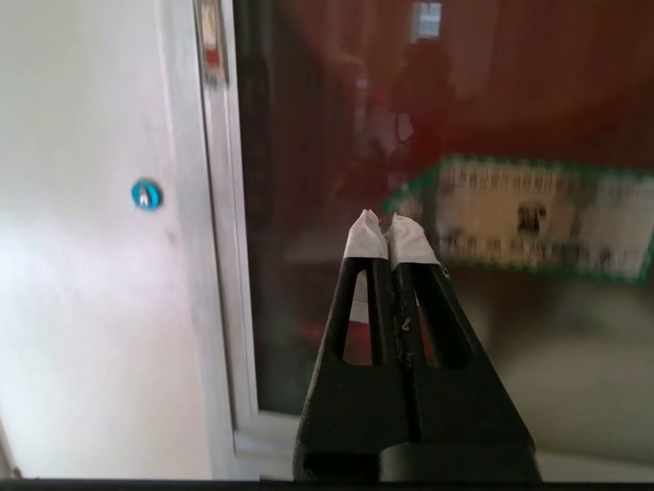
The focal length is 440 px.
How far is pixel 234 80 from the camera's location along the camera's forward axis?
0.41 m

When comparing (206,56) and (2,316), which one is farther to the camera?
(2,316)

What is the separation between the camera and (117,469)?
101.8 cm

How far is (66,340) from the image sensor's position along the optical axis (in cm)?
88.5

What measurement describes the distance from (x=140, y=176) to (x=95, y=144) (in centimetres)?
8.3

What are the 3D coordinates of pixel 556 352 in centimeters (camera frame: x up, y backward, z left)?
(-11.9, -47.7, -25.6)

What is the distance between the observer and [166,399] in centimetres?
90.3

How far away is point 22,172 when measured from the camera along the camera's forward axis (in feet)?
2.49

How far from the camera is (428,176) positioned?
0.43m

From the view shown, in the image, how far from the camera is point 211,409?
0.59 metres

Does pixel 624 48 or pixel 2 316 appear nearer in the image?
pixel 624 48

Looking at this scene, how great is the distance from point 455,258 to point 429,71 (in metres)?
0.19

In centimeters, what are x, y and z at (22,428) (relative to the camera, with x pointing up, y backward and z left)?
(-41.1, -101.9, 68.0)

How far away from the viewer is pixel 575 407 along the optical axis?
0.50 m

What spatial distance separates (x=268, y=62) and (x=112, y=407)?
0.83 m

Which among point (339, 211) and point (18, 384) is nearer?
point (339, 211)

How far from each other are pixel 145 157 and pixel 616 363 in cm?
70.1

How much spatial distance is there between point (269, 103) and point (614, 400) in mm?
503

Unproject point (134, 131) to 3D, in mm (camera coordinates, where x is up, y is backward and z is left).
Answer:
(174, -693, 293)

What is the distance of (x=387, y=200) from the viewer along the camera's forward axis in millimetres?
445

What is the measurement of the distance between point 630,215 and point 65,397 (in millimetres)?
1059
